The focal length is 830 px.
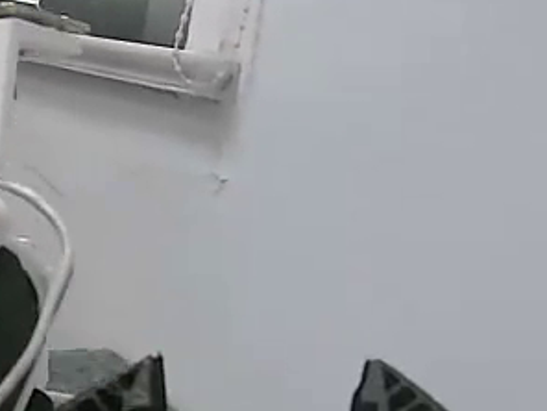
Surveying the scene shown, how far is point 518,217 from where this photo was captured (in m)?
0.432

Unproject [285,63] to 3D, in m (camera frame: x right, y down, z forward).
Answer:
(0.008, -0.091, 0.536)

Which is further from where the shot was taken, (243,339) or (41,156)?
(41,156)

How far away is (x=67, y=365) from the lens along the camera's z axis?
0.614m

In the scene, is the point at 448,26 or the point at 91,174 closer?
the point at 448,26

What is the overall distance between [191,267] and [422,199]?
0.622 ft

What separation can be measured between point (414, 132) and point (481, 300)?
101 millimetres

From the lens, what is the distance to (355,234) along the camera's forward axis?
496mm

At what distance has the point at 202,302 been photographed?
57.7 cm

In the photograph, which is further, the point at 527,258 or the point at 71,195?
the point at 71,195

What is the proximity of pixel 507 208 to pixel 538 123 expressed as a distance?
0.046 meters

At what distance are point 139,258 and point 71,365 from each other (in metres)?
0.094

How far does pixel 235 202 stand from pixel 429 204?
0.146m

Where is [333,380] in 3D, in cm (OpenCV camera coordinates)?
(3.6, 10.6, 50.4)

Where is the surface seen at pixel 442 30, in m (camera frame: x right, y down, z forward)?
(0.093, -0.096, 0.466)

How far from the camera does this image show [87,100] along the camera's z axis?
67.4 centimetres

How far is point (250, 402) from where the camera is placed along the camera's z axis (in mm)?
545

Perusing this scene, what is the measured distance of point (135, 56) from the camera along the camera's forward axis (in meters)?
0.598

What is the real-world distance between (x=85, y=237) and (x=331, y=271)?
24.7cm

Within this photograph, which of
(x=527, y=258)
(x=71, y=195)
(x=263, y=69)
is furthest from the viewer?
(x=71, y=195)

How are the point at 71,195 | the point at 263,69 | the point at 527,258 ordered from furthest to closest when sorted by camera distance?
the point at 71,195 → the point at 263,69 → the point at 527,258

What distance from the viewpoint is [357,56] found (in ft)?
1.642

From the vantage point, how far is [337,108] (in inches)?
19.99
